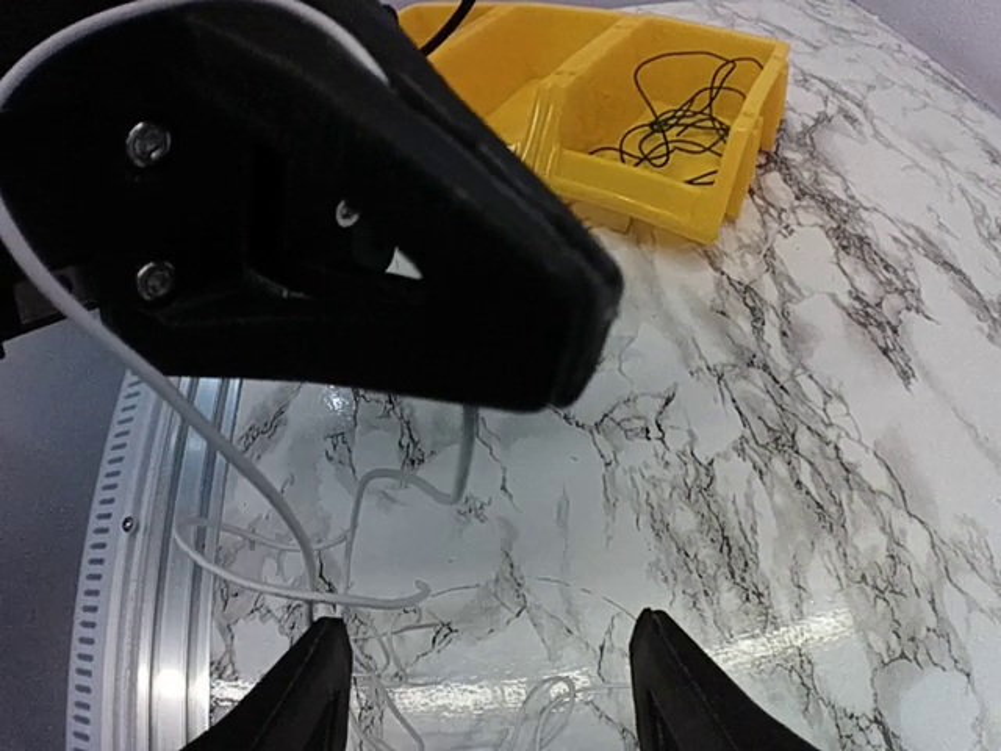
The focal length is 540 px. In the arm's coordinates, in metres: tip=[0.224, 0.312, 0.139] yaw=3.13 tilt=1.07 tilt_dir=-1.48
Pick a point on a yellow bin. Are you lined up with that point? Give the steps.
Yellow bin: pixel (568, 105)
Spot straight below the gripper: (550, 672)
Offset right in the picture ~ 0.041 m
Offset up in the picture ~ 0.295 m
Picture right, in the arm's axes = (cos(yaw), sin(yaw)) = (cos(3.13), sin(3.13)) = (-1.000, 0.012)
Picture up, in the arm's axes = (-sin(yaw), cos(yaw)) = (-0.012, -1.000)
Move = offset right * picture right + offset up * picture up = 0.041 * (-1.000, 0.012) + 0.295 * (-0.012, -1.000) = (-0.045, -0.295) m
Target = tip + move = (0.224, 0.312) + (-0.045, -0.295) = (0.179, 0.017) m
Distance to move = sqrt((-0.045)**2 + (-0.295)**2) = 0.298 m
Lined up (within 0.02 m)? 0.298 >= 0.02, so no
